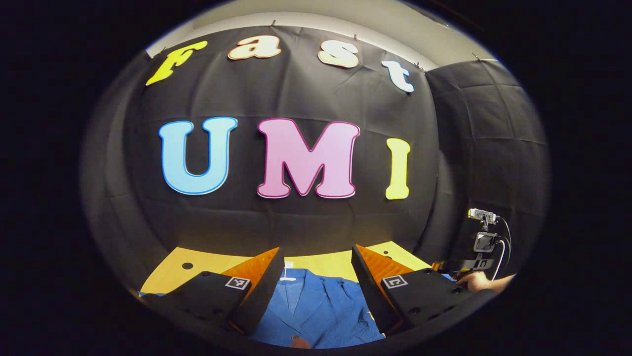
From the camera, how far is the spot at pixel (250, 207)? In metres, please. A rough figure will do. 0.57 metres
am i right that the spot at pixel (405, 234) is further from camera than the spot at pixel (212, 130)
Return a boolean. True
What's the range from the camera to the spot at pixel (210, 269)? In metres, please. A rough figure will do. 0.45 metres
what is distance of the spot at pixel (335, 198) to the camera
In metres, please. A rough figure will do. 0.65 metres
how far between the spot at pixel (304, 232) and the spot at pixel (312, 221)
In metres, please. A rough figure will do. 0.07 metres
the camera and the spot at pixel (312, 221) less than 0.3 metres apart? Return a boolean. False
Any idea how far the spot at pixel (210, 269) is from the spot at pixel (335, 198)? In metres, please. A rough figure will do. 0.65 metres
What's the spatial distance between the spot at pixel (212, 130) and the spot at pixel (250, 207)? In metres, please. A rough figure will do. 0.37 metres
